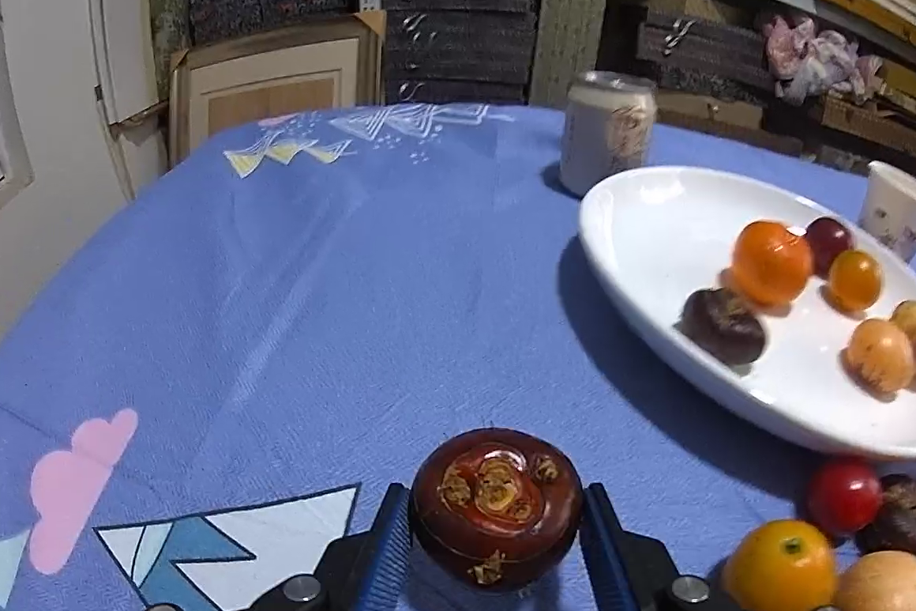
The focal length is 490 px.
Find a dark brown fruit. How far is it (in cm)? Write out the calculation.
Position in the image: (494, 500)
Edges: (419, 469), (570, 544)
Span in the image = sqrt((570 - 419)^2 + (544 - 469)^2) = 169 px
True span ≈ 4.1 cm
Distance from the camera = focal length * true span / span in the image = 490 * 4.1 / 169 = 11.9 cm
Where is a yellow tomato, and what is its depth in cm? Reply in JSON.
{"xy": [779, 572], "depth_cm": 10.9}
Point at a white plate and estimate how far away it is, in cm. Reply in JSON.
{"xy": [657, 229], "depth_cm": 27.7}
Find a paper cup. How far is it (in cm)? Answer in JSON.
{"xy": [889, 198], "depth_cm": 25.1}
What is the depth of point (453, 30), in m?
1.009
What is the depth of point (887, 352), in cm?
18.0
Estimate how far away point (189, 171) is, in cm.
36.5
